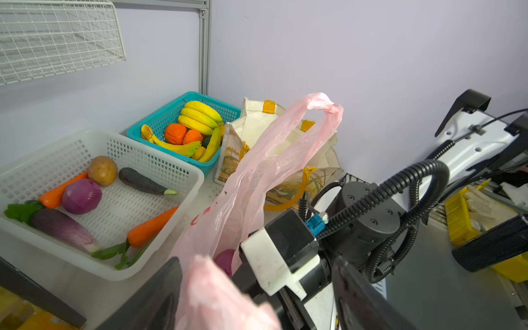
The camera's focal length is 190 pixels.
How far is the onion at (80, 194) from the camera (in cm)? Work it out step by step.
Physical size: about 6.7 cm
Edges: (74, 182), (88, 211)
Apparent size = sqrt((88 - 74)^2 + (211 - 182)^2) = 32 px
Depth = focal length * physical size / apparent size = 190 * 6.7 / 32 = 39.8 cm
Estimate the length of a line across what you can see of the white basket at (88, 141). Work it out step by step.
Physical size: about 29.7 cm
Edges: (62, 259), (121, 135)
Apparent size = sqrt((121 - 62)^2 + (259 - 135)^2) = 137 px
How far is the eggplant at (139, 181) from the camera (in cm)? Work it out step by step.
Physical size: about 13.0 cm
Edges: (119, 171), (164, 194)
Apparent size = sqrt((164 - 119)^2 + (194 - 171)^2) = 51 px
Depth = focal length * physical size / apparent size = 190 * 13.0 / 51 = 48.4 cm
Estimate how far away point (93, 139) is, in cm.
49.6
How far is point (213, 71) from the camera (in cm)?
80.2
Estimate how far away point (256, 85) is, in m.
0.76
